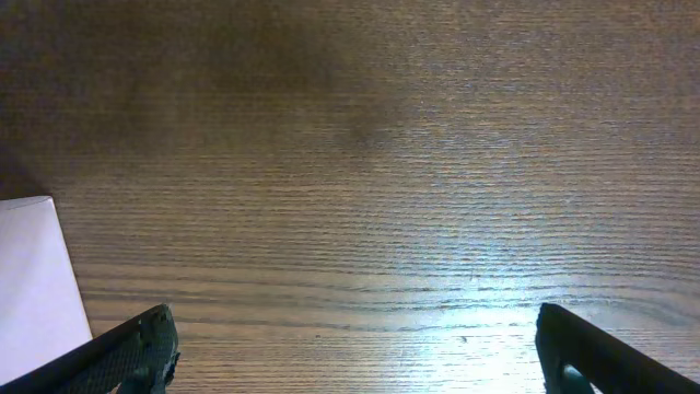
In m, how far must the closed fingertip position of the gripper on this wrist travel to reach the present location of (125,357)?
0.051

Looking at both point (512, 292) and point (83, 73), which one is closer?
point (83, 73)

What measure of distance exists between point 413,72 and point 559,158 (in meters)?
0.075

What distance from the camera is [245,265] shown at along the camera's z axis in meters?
0.162

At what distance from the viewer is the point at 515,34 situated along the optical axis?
0.480 feet

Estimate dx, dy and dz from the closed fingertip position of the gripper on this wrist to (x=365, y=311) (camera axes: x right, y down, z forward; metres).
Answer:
(0.009, 0.020, 0.073)

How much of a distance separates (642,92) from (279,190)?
163 mm

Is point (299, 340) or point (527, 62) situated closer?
point (527, 62)

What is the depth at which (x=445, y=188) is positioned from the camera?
0.157m

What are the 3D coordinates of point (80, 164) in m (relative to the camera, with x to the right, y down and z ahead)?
(-0.115, -0.013, 0.152)

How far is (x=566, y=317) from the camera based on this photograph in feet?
0.270

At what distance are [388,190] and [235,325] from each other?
0.096 m

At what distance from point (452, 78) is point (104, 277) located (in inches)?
7.03

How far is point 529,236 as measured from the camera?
163mm

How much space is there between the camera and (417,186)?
0.157 m

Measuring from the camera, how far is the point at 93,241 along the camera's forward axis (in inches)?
6.22

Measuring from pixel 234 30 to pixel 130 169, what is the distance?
7.4 cm

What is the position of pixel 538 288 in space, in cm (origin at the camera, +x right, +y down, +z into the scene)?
(9.1, 4.4, 16.7)

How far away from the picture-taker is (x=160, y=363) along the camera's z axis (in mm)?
87

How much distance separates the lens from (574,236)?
163 mm

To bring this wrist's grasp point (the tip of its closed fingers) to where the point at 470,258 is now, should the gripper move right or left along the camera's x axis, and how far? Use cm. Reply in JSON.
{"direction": "right", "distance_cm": 5.8}

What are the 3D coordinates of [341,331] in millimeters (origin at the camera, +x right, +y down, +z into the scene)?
(-2, 65, 169)

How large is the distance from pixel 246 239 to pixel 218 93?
0.209ft

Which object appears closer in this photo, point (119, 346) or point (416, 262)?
point (119, 346)

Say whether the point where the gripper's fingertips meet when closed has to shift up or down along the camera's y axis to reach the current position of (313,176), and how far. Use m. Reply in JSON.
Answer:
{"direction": "up", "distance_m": 0.043}
